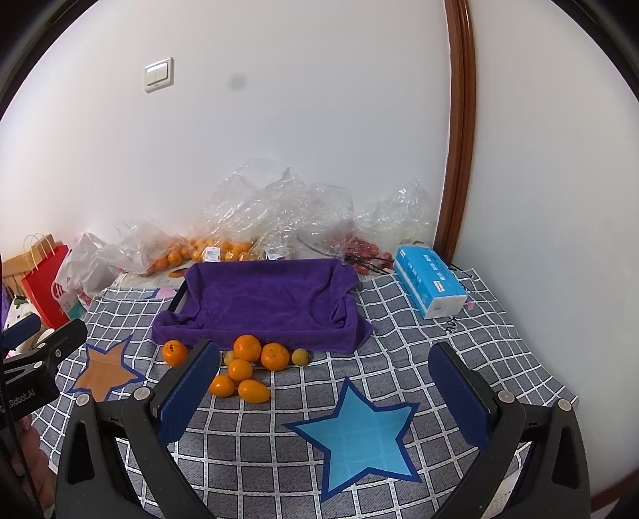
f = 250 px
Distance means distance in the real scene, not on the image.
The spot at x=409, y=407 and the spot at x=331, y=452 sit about 116 mm from each other.
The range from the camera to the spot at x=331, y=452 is 228 mm.
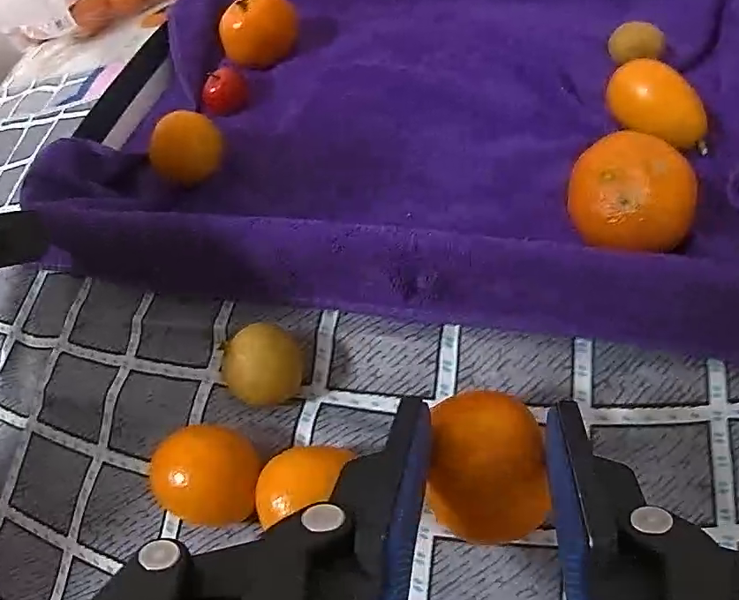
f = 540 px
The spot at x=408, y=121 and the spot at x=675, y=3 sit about 150 mm from each other.
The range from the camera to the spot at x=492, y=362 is 166 mm.
